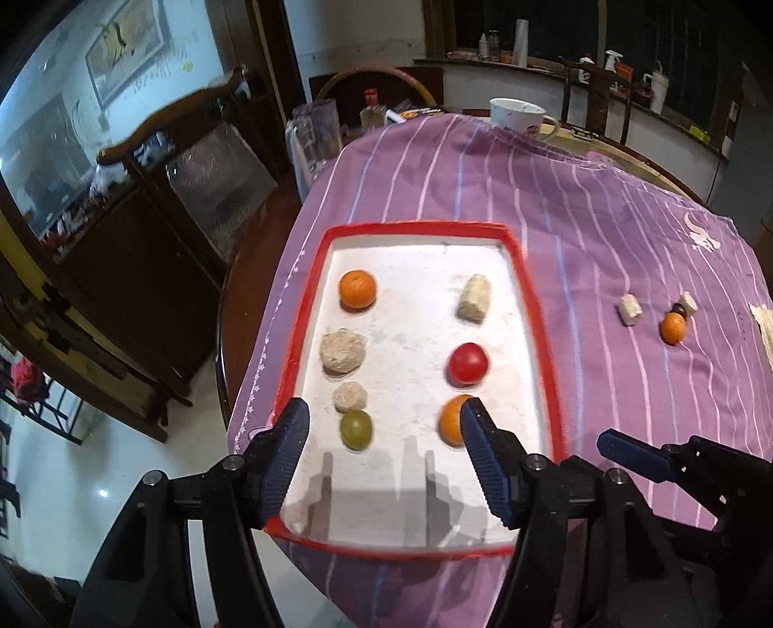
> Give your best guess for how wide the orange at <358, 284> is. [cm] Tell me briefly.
3.3 centimeters or so.
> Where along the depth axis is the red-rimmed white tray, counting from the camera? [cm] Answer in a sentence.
I'd estimate 18.5 centimeters.
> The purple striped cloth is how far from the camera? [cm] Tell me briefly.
About 31.6 centimeters from the camera.
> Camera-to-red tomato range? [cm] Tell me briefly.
Around 21.2 centimeters.
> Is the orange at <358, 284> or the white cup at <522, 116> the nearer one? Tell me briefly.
The orange, I think.
